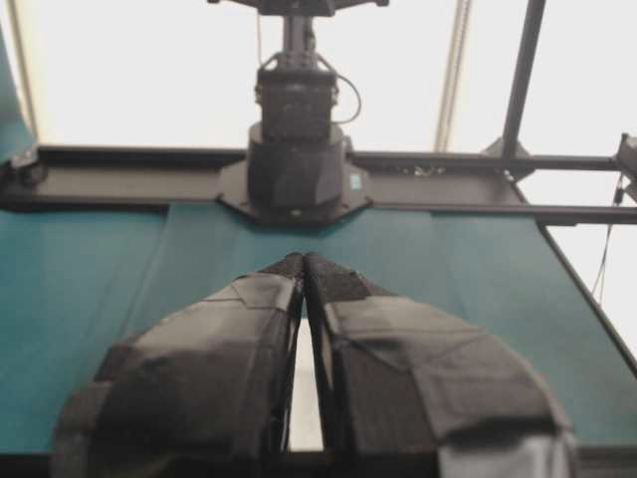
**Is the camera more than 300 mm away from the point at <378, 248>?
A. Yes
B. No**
A

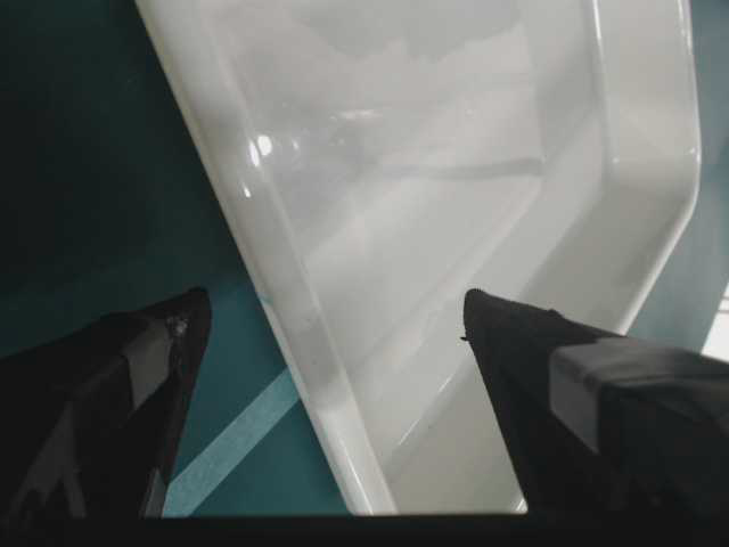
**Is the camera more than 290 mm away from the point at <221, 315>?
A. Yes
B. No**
B

